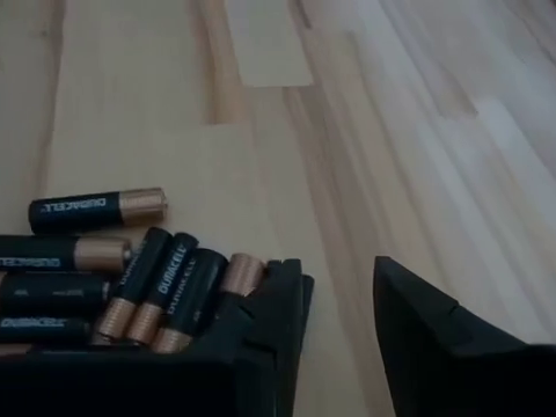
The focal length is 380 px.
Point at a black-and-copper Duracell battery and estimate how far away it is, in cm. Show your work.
Location: (75, 213)
Edges: (96, 193), (99, 227)
Apparent size = √((99 − 96)² + (227 − 193)²) = 34 px
Real size ≈ 1.3 cm
Depth = focal length × real size ÷ apparent size = 380 × 1.3 ÷ 34 = 14.5 cm
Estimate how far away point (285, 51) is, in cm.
23.0
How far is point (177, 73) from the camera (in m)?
0.21
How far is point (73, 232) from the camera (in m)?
0.15
